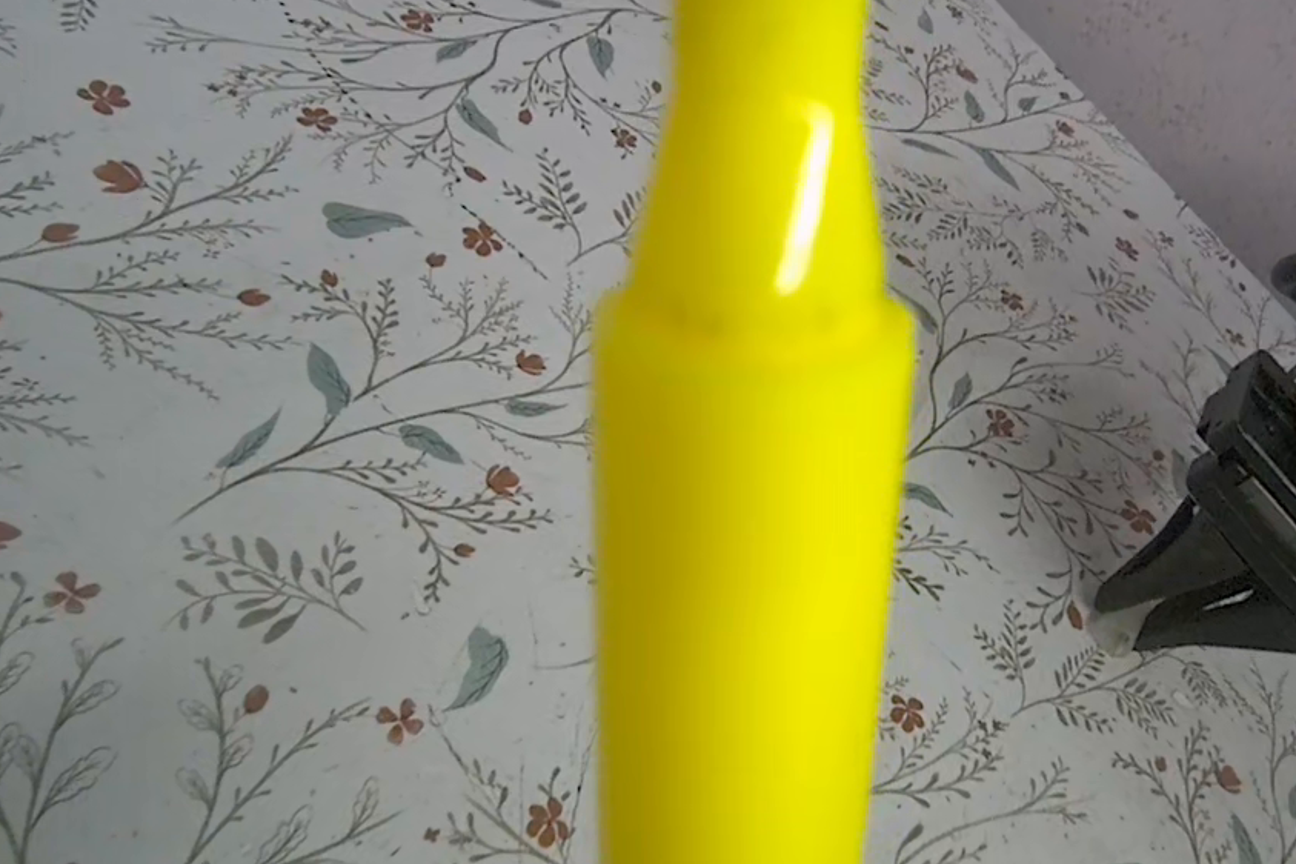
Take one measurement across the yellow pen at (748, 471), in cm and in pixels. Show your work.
Actual size ≈ 1.5 cm
Opposite edges: (596, 469), (902, 475)
Apparent size = sqrt((902 - 596)^2 + (475 - 469)^2) = 306 px
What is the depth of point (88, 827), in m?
0.252
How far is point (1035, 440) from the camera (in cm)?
48.1
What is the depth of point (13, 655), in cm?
26.6
